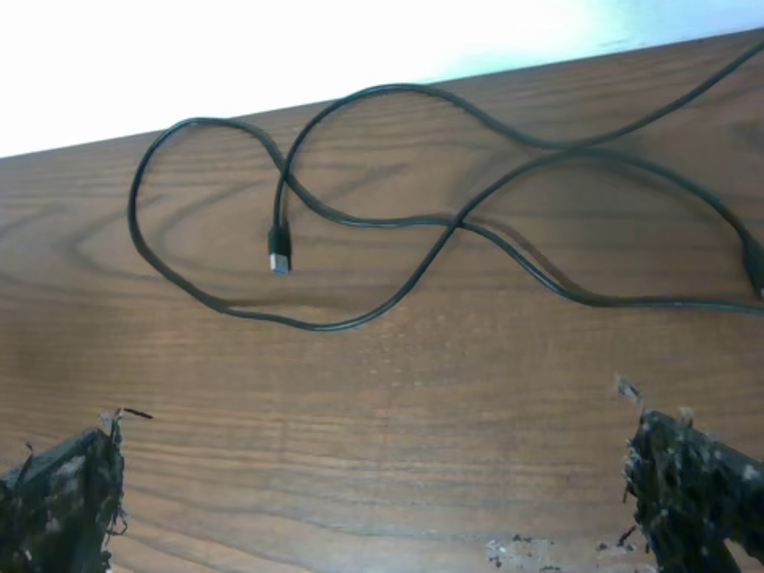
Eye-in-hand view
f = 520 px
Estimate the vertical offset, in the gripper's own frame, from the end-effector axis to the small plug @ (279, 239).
5.3 cm down.

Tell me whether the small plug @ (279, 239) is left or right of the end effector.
left

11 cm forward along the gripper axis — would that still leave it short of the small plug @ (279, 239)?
Yes.

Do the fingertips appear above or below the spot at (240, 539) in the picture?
Above.

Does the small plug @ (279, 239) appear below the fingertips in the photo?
No.

